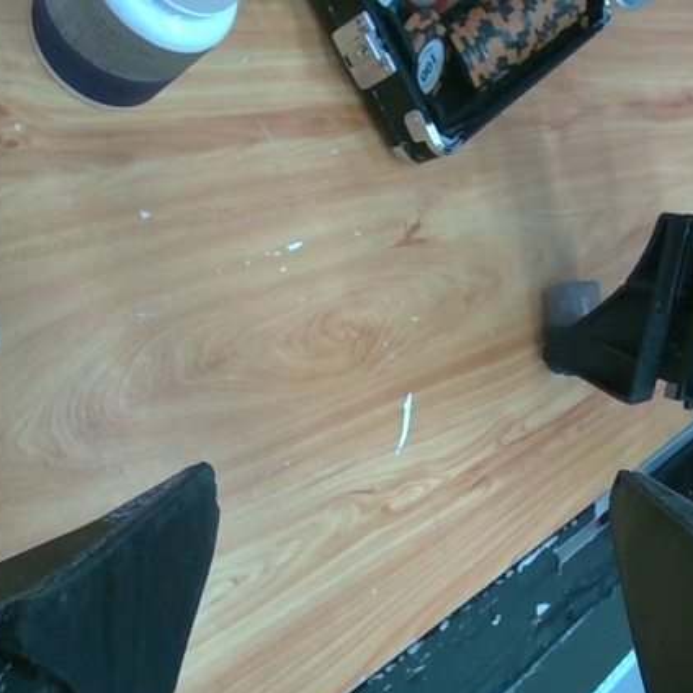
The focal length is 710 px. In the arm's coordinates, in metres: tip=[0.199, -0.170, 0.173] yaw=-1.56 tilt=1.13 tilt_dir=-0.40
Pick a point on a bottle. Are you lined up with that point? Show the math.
Bottle: at (115, 44)
Where the gripper would land if it went straight down: (130, 468)
Gap right in the image ≈ -0.031 m
Gap up in the image ≈ 0.136 m
Image right, in the arm's axes = (cos(yaw), sin(yaw)) = (cos(-1.56), sin(-1.56)) = (0.011, -1.000)
Image up, in the arm's axes = (-sin(yaw), cos(yaw)) = (1.000, 0.011)
Move = gap right * image right + gap up * image up = -0.031 * (0.011, -1.000) + 0.136 * (1.000, 0.011) = (0.136, 0.032) m
Target = tip + move = (0.199, -0.170) + (0.136, 0.032) = (0.335, -0.138) m
Length of the move = sqrt(0.136^2 + 0.032^2) = 0.140 m
Lined up (within 0.02 m)? 0.140 >= 0.02, so no
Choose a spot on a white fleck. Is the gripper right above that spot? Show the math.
White fleck: at (384, 344)
Where the gripper would land if it went straight down: (130, 468)
Gap right in the image ≈ 0.126 m
Gap up in the image ≈ 0.064 m
Image right, in the arm's axes = (cos(yaw), sin(yaw)) = (cos(-1.56), sin(-1.56)) = (0.011, -1.000)
Image up, in the arm's axes = (-sin(yaw), cos(yaw)) = (1.000, 0.011)
Move = gap right * image right + gap up * image up = 0.126 * (0.011, -1.000) + 0.064 * (1.000, 0.011) = (0.065, -0.125) m
Target = tip + move = (0.199, -0.170) + (0.065, -0.125) = (0.264, -0.295) m
Length of the move = sqrt(0.065^2 + (-0.125)^2) = 0.141 m
Lined up (within 0.02 m)? 0.141 >= 0.02, so no
